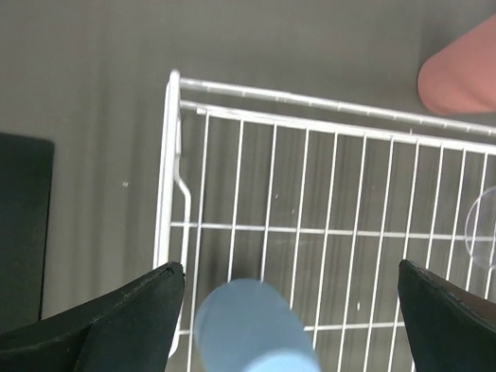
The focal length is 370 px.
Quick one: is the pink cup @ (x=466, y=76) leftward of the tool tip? No
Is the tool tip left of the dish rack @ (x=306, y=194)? Yes
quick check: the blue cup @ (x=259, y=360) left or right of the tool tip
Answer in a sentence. With respect to the fingers, the blue cup @ (x=259, y=360) is located on the left.
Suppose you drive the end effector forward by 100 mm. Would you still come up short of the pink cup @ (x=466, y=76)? Yes
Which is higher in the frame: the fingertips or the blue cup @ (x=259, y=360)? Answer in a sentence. The fingertips are higher in the frame.
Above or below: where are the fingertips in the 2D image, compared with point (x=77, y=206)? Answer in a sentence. The fingertips appear below point (x=77, y=206) in the 2D image.
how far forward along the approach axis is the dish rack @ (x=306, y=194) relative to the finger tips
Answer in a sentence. Depth-wise, along the approach, the dish rack @ (x=306, y=194) lies in front of the fingers by 16.4 cm.
